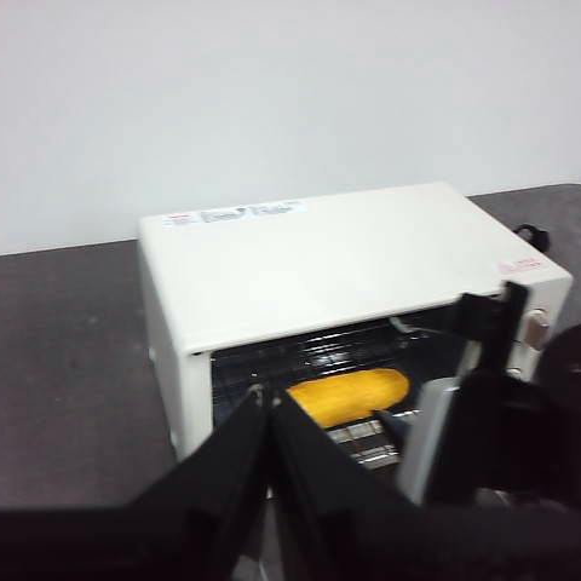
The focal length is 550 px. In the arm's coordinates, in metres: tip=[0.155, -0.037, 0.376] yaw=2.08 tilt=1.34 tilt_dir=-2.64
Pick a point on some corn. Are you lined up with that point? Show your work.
Corn: at (346, 397)
Spot straight below the gripper: below the image
Gap right in the image ≈ 0.079 m
Gap up in the image ≈ 0.267 m
Image right, in the arm's axes = (cos(yaw), sin(yaw)) = (cos(2.08), sin(2.08)) = (-0.487, 0.873)
Image up, in the arm's axes = (-sin(yaw), cos(yaw)) = (-0.873, -0.487)
Move = gap right * image right + gap up * image up = 0.079 * (-0.487, 0.873) + 0.267 * (-0.873, -0.487) = (-0.272, -0.061) m
New position = tip + move = (0.155, -0.037) + (-0.272, -0.061) = (-0.117, -0.098) m
Length of the move = sqrt((-0.272)^2 + (-0.061)^2) = 0.279 m
Lined up (within 0.02 m)? 0.279 >= 0.02, so no
